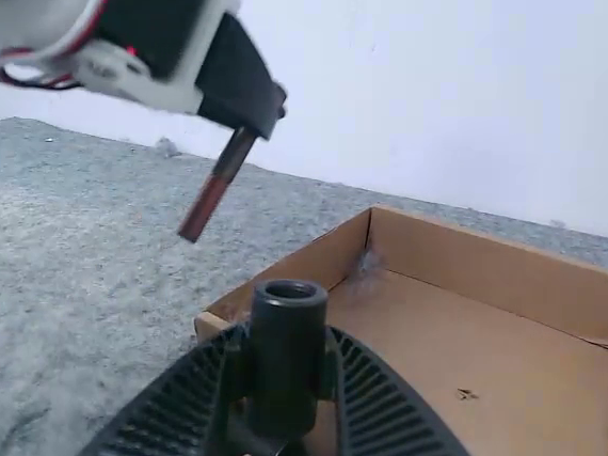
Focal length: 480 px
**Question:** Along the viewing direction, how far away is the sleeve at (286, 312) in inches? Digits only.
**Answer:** 4.2

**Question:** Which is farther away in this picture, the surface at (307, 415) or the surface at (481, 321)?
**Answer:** surface at (481, 321)

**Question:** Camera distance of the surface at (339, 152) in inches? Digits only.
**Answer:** 18.8

